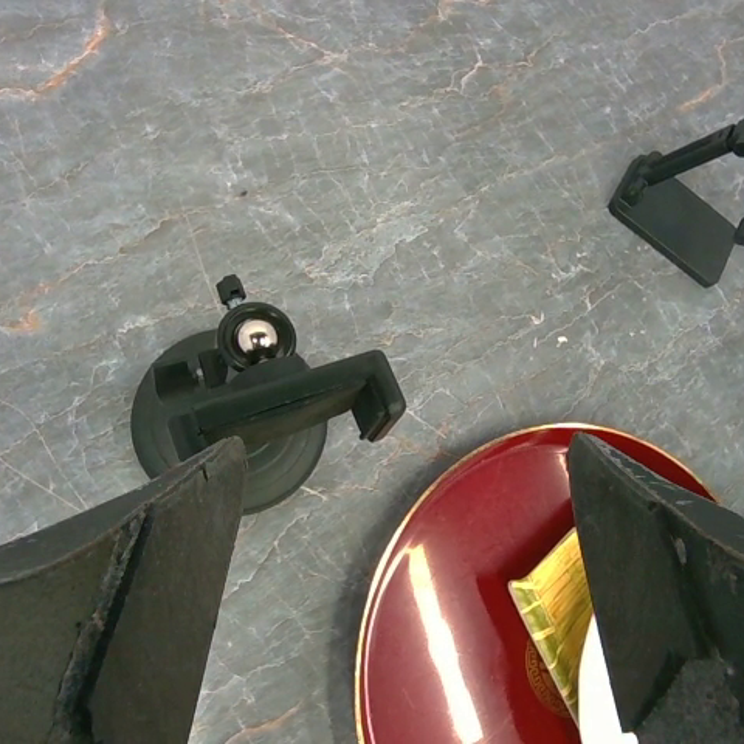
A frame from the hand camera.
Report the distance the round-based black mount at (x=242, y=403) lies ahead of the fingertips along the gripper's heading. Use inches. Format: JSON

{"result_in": 1.2}

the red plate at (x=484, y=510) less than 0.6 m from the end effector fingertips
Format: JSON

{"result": true}

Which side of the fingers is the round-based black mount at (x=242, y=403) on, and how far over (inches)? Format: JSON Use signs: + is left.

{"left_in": 2.0}

